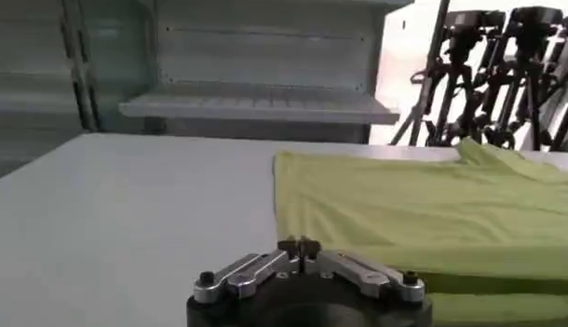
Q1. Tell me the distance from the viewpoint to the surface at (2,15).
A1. The depth of the surface at (2,15) is 1.16 m.

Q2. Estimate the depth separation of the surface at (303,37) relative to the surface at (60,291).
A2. Along the optical axis, the surface at (303,37) is offset behind the surface at (60,291) by 1.02 m.

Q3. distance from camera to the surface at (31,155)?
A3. The surface at (31,155) is at a depth of 1.32 m.

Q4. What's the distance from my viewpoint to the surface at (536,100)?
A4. The surface at (536,100) is at a depth of 1.20 m.

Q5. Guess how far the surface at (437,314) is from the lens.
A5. The z-distance from the camera to the surface at (437,314) is 0.22 m.

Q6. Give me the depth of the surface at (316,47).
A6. The distance from the camera to the surface at (316,47) is 1.25 m.

